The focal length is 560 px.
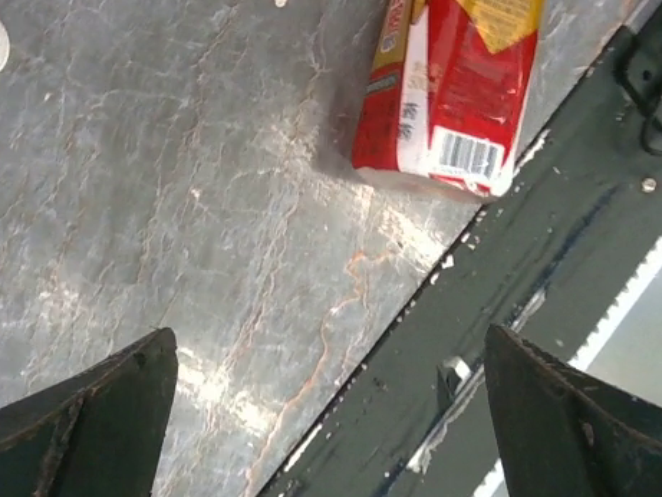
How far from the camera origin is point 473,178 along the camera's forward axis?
25.3 cm

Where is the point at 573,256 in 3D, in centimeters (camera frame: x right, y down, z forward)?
(14.6, 0.5, 33.6)

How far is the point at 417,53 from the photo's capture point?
0.248 meters

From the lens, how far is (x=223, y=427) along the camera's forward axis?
287mm

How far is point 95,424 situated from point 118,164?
0.594 ft

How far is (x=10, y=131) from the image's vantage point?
9.43 inches

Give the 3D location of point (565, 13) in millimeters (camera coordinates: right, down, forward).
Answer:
(130, -130, 313)

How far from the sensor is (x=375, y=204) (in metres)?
0.295

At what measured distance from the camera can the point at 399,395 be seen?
12.38 inches

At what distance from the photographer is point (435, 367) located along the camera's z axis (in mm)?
319

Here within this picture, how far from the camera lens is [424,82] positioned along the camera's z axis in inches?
9.67

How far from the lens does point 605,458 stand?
85 mm

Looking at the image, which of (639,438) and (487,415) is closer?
(639,438)

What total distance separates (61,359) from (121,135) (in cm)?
10.7

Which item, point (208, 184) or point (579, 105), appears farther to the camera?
point (579, 105)

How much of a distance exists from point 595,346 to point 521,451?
0.873 feet

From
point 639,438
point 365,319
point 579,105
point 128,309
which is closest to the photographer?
point 639,438

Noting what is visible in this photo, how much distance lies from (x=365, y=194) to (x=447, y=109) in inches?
2.60

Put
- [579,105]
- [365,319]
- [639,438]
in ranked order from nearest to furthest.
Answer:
[639,438]
[365,319]
[579,105]

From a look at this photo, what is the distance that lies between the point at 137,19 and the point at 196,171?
0.228 ft

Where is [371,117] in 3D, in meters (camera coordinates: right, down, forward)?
(0.019, -0.063, 0.272)

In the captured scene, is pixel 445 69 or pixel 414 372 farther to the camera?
pixel 414 372

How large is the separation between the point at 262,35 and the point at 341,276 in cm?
12.3
